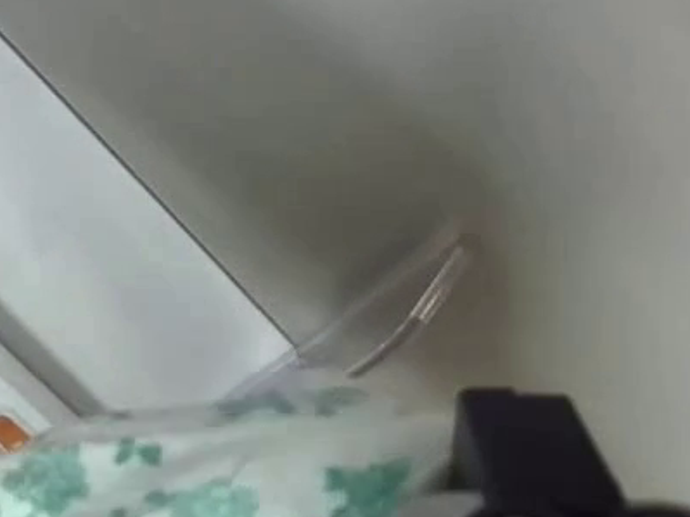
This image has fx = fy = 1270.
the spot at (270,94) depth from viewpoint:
55.5 centimetres
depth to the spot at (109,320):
59.0 centimetres
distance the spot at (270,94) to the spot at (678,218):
21.2 centimetres
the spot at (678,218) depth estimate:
62.4 centimetres
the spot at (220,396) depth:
62.5 centimetres
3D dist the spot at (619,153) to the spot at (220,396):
22.4 centimetres
